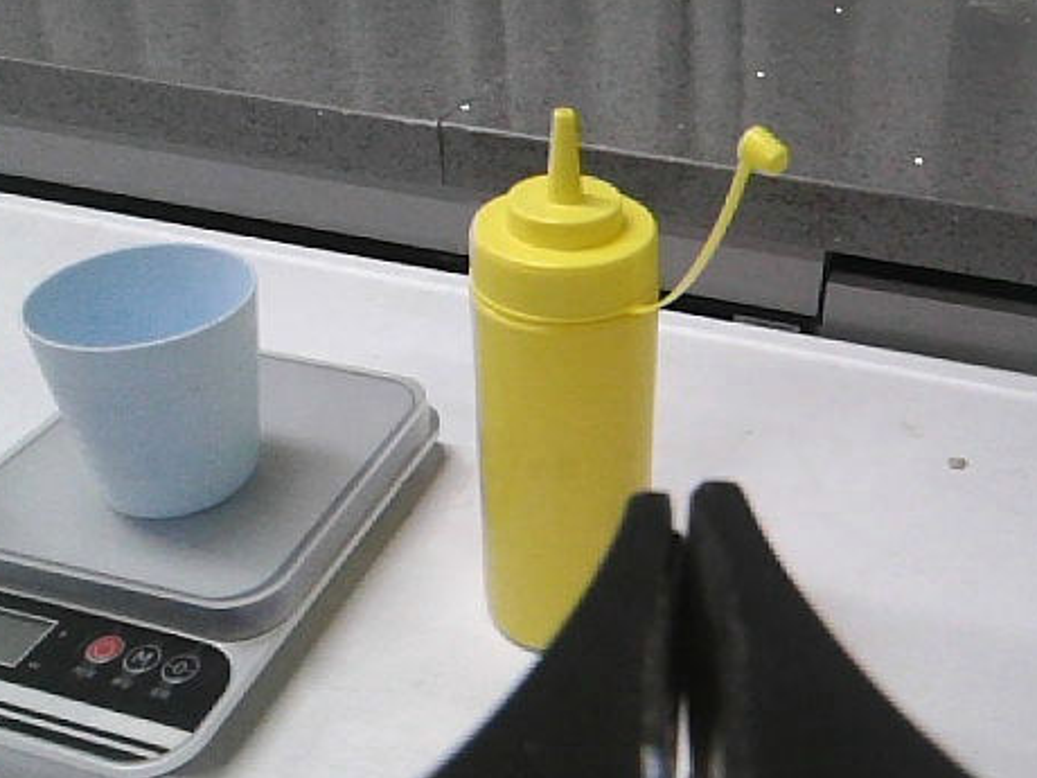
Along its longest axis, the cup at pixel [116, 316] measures 10.1 centimeters.
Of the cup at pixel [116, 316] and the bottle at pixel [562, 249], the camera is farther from the cup.
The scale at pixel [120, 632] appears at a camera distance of 38.4 centimeters.
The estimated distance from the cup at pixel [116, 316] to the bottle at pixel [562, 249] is 18.9 centimeters.
